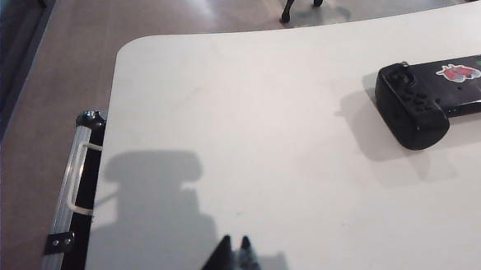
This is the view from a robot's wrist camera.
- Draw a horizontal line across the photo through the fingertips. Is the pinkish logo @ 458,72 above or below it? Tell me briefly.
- In the photo, the pinkish logo @ 458,72 is above the fingertips.
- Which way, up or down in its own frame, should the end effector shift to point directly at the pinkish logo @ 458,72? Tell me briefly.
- Shift down.
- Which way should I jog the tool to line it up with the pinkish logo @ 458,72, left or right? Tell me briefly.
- The answer is right.
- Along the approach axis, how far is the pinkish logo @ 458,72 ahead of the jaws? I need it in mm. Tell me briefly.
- About 344mm along the axis.
